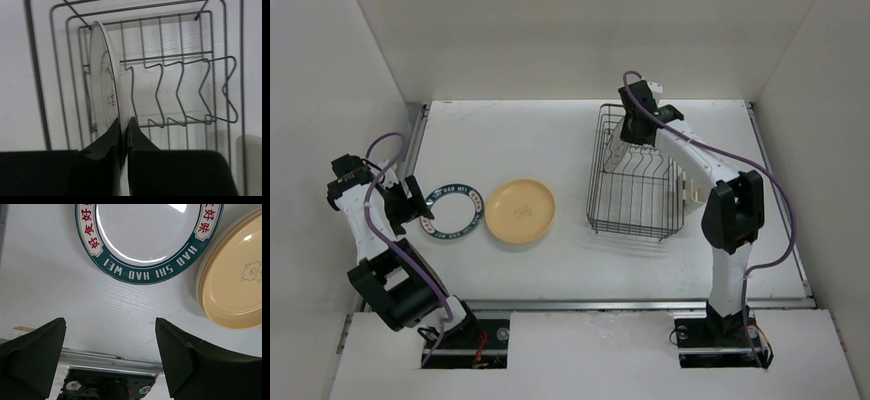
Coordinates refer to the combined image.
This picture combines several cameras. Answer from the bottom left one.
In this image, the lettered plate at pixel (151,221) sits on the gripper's right.
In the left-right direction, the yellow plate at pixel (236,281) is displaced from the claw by 0.206 m right.
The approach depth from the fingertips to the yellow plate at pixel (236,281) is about 0.129 m.
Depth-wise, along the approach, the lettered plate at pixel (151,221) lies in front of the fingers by 0.137 m.
